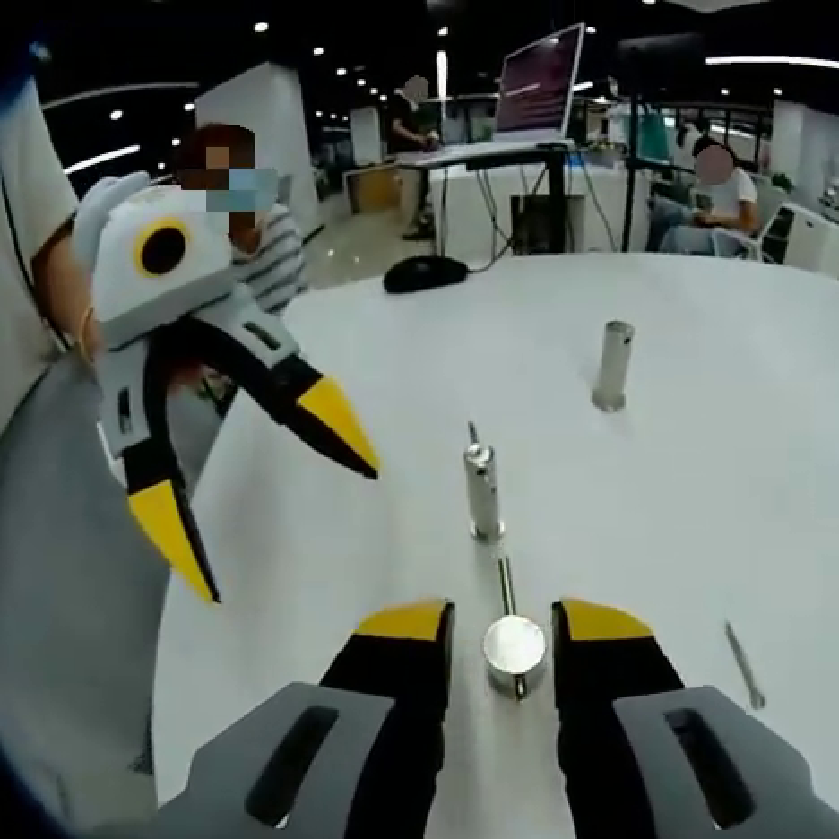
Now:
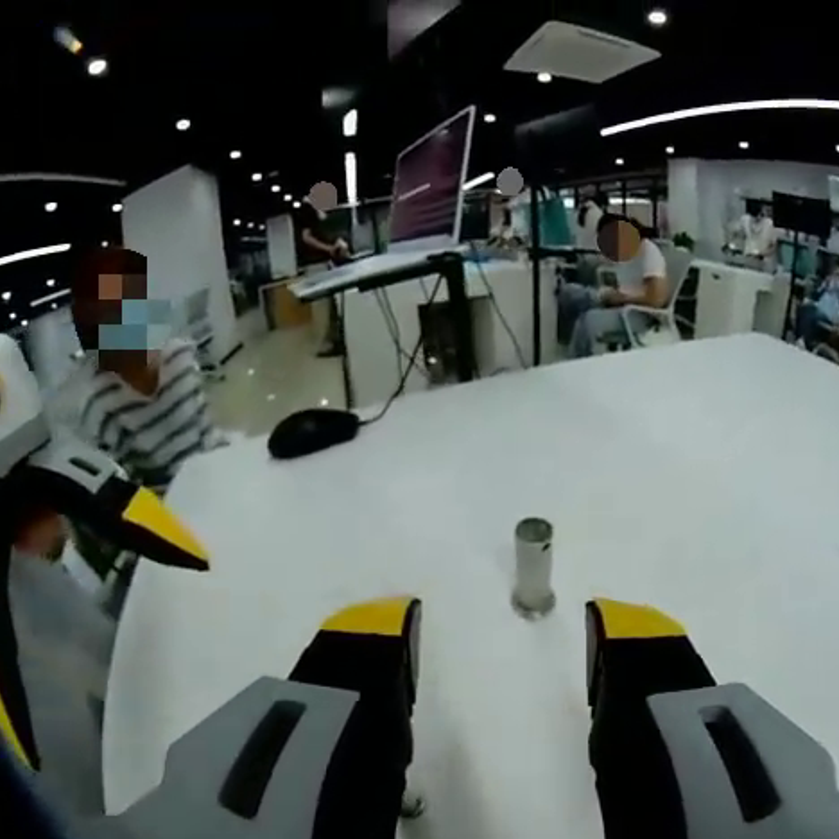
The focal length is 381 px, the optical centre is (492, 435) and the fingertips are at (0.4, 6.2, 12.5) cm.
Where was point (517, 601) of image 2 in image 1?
[596, 399]
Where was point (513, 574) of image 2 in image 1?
[594, 384]
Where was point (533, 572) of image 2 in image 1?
[614, 367]
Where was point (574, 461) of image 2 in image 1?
[654, 323]
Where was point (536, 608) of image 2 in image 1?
[610, 404]
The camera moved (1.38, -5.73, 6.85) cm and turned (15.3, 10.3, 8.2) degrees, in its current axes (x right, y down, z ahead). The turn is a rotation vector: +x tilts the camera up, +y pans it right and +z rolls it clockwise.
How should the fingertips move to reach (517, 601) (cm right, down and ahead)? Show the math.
Match in image 1: (596, 399)
Lens distortion: too large to triangulate
Depth by eye ≈ 21.0 cm
Right of the camera ≈ 1.5 cm
Down from the camera ≈ 9.8 cm
Offset = (right, down, depth) − fingertips = (1.5, 9.8, 21.0) − (0.4, 6.2, 12.5) = (1.1, 3.6, 8.5) cm
Would closing now pinch that exact spot? no
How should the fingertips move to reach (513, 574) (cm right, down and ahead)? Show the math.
Match in image 1: (594, 384)
Lens distortion: too large to triangulate
Depth by eye ≈ 23.5 cm
Right of the camera ≈ 1.4 cm
Down from the camera ≈ 9.0 cm
Offset = (right, down, depth) − fingertips = (1.4, 9.0, 23.5) − (0.4, 6.2, 12.5) = (1.0, 2.8, 11.0) cm
Would closing now pinch that exact spot? no
